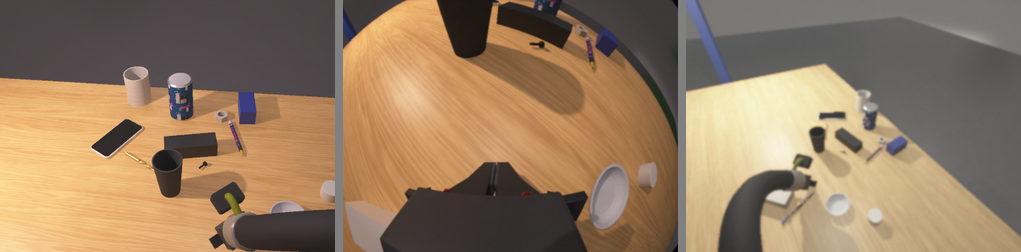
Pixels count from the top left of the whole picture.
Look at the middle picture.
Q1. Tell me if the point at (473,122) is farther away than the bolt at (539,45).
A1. no

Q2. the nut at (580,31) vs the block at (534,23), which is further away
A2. The nut is the farther one.

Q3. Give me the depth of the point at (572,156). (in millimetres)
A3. 124 mm.

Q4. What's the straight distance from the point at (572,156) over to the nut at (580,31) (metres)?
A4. Looks like 0.292 m.

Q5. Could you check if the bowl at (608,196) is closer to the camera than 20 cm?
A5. yes

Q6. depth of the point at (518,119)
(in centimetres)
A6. Close to 12.9 cm.

